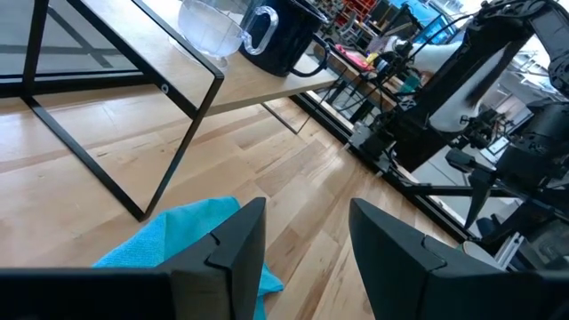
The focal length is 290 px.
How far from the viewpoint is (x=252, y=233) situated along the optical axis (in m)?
0.078

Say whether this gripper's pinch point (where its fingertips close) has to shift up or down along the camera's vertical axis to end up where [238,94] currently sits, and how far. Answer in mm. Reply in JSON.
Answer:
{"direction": "up", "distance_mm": 87}

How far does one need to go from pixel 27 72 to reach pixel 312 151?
1.566 ft

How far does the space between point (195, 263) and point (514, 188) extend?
0.483 meters

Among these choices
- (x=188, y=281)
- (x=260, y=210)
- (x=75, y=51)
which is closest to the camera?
(x=188, y=281)

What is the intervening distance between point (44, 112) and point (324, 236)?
39.3cm

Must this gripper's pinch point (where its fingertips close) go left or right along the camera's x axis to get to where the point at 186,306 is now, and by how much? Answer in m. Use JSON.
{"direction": "left", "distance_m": 0.023}

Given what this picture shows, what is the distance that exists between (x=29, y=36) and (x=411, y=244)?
1.273 feet

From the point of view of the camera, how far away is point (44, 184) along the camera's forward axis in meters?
0.268

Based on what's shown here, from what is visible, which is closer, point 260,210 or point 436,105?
point 260,210

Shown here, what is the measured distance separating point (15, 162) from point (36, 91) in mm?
109

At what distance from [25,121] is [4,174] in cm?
7.6

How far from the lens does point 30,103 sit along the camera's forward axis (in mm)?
318

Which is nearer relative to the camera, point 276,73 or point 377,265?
point 377,265

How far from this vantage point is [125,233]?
279mm

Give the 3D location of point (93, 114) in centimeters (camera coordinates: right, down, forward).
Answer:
(-24.4, -6.1, 36.1)

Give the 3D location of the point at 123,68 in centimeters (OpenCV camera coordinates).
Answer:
(-25.3, -14.6, 44.1)

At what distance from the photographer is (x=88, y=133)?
0.336m

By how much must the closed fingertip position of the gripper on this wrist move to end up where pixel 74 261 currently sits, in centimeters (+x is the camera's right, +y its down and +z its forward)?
(-18.7, 6.4, 12.8)

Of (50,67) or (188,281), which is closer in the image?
(188,281)

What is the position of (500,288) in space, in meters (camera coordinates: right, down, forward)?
(0.032, 0.019, 0.042)

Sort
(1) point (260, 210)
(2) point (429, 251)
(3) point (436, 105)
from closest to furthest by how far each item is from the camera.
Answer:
(2) point (429, 251)
(1) point (260, 210)
(3) point (436, 105)

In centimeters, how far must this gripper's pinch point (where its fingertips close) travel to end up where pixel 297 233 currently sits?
31.9

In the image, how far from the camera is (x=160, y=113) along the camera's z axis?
43.3 cm

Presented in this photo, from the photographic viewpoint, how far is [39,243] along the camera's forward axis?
234 mm

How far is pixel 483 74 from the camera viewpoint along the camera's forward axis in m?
0.575

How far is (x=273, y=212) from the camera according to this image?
0.423 metres
